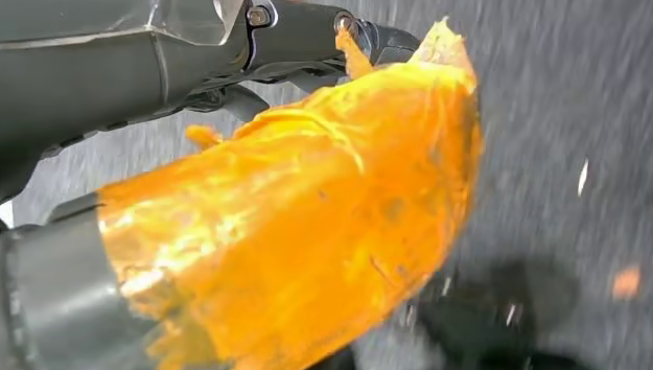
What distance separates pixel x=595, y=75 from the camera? 60.0 centimeters
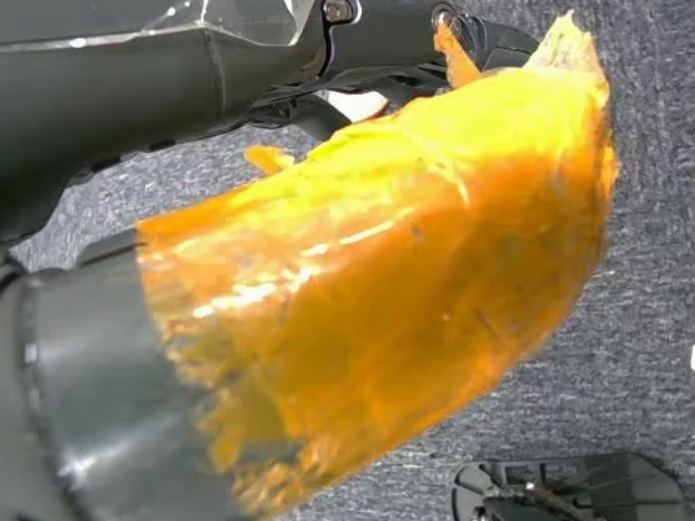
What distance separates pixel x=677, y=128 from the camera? 62.5 centimeters
